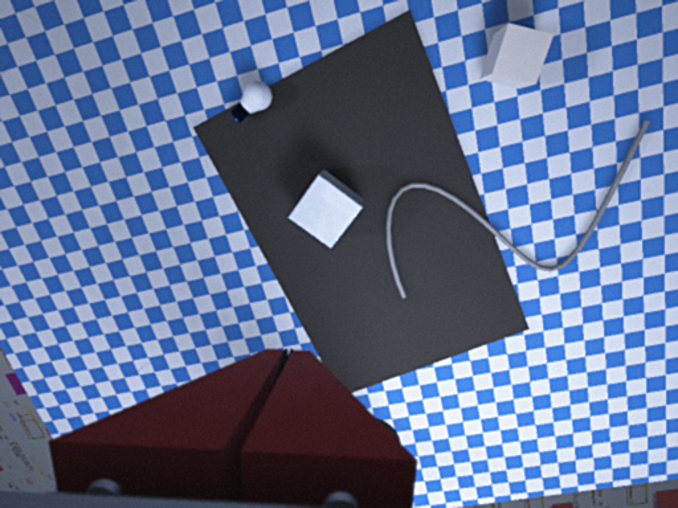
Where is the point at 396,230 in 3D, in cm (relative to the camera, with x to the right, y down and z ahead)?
(6.0, -2.4, 40.2)

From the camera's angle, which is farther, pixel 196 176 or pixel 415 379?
pixel 415 379

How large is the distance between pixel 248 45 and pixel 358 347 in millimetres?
333

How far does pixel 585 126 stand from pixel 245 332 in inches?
16.29

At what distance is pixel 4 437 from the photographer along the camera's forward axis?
146.5cm

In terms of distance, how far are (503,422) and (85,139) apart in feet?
1.86

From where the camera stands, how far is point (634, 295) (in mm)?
410

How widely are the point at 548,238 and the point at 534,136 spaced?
0.10 m

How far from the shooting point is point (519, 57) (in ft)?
1.04

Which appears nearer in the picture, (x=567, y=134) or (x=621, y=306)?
(x=567, y=134)

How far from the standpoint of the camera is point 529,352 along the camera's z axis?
43.8 centimetres

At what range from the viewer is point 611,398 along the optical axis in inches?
17.70

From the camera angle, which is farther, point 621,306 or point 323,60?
point 621,306

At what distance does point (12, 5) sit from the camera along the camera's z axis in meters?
0.36

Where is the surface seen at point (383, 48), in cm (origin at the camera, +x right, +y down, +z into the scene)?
(4.1, -18.8, 35.1)

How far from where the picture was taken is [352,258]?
414 mm

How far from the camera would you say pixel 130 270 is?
43.8 cm
